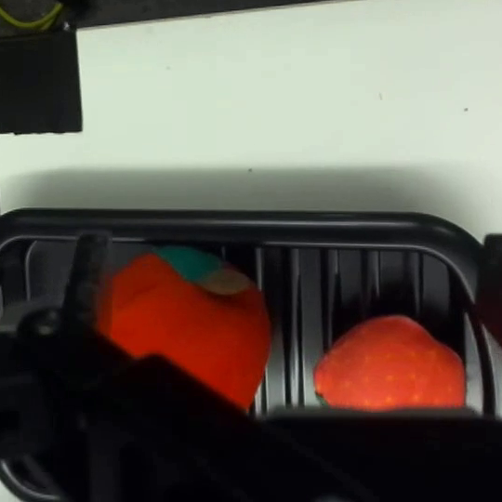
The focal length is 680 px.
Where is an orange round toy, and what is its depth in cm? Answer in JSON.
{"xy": [386, 368], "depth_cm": 26.5}
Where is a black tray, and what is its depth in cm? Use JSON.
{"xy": [345, 268], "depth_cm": 29.3}
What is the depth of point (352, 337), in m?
0.28
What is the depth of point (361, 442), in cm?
9.0
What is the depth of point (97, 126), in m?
0.34
